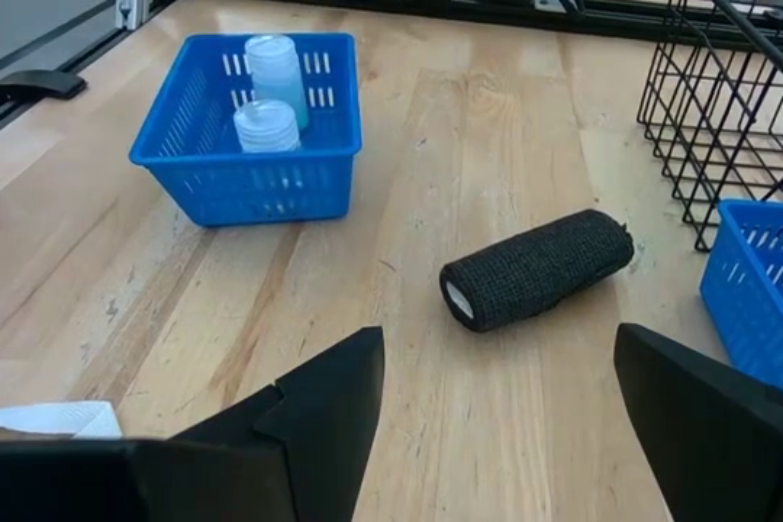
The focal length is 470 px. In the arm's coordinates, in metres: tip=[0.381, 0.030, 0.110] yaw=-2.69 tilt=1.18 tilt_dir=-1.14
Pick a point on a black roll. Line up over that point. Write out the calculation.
Black roll: pixel (538, 268)
Spot straight below the gripper: (464, 512)
Gap right in the image ≈ 0.036 m
Gap up in the image ≈ 0.102 m
Image right, in the arm's axes = (cos(yaw), sin(yaw)) = (cos(-2.69), sin(-2.69)) = (-0.900, -0.436)
Image up, in the arm's axes = (-sin(yaw), cos(yaw)) = (0.436, -0.900)
Move = gap right × image right + gap up × image up = 0.036 × (-0.900, -0.436) + 0.102 × (0.436, -0.900) = (0.012, -0.107) m
Goal = tip + move = (0.381, 0.030) + (0.012, -0.107) = (0.393, -0.077) m
Length of the move = √(0.012² + (-0.107)²) = 0.108 m
Lined up already (within 0.02 m)? 0.108 ≥ 0.02, so no
